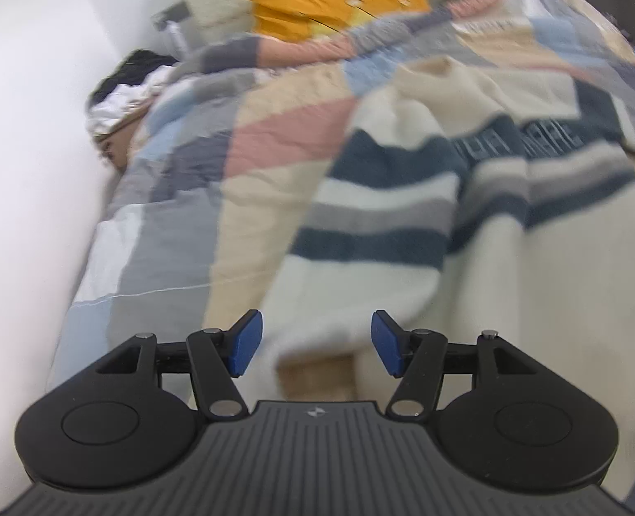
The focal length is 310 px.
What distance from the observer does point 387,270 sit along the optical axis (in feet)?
0.851

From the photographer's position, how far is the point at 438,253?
251mm

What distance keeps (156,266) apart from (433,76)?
54.3 centimetres

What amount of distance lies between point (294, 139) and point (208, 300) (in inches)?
11.72

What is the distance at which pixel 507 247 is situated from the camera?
9.44 inches

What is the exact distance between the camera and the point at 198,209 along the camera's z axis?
0.433m

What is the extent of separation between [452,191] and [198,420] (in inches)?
11.16

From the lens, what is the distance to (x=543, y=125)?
13.09 inches

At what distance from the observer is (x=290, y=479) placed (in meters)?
0.044

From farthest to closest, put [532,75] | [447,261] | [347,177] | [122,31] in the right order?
1. [122,31]
2. [532,75]
3. [347,177]
4. [447,261]

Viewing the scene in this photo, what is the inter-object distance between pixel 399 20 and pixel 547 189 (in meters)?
0.661

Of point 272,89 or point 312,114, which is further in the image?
point 272,89

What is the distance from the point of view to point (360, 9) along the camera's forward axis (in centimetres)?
73.4

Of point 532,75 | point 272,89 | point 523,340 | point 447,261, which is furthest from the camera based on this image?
point 272,89

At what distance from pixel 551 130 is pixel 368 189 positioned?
30.2cm

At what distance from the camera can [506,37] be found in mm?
538

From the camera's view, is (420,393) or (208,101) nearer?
(420,393)

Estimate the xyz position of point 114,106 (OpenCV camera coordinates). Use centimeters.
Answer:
(-71.8, -52.1, 81.8)

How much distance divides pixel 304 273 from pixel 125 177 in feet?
1.864

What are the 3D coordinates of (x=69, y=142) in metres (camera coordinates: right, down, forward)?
(-0.908, -0.405, 0.797)

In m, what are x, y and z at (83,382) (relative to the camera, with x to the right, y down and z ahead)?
(-0.061, 0.033, 0.059)

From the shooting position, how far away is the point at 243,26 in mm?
904

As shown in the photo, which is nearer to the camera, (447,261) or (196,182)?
(447,261)
